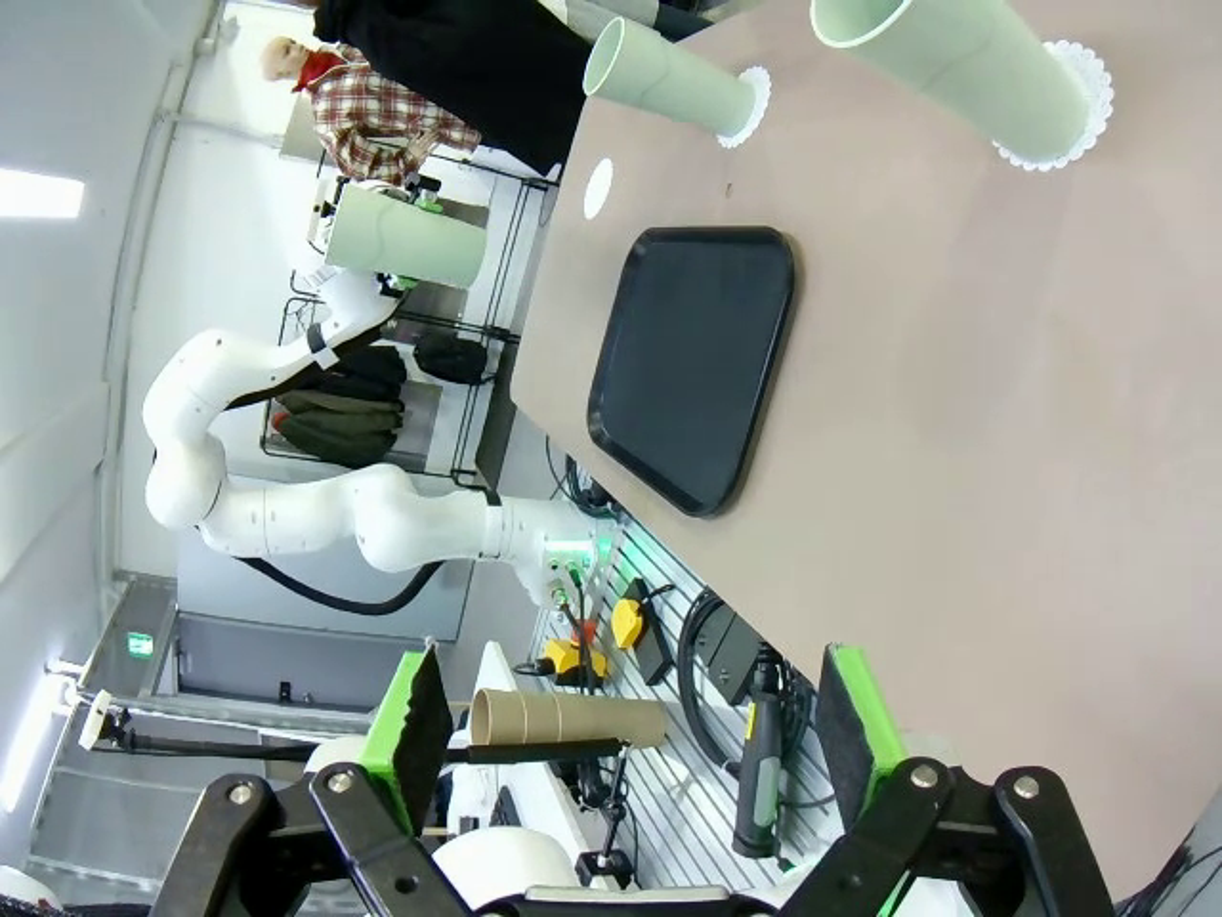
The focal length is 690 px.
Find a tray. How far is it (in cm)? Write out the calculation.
Pixel: (692, 365)
Edge pixels: (655, 489), (725, 229)
Apparent size = sqrt((725 - 655)^2 + (489 - 229)^2) = 269 px
Physical size ≈ 26.4 cm
Depth = focal length * physical size / apparent size = 690 * 26.4 / 269 = 67.7 cm
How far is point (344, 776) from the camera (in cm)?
9.6
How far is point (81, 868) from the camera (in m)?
2.00
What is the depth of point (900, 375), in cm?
42.6
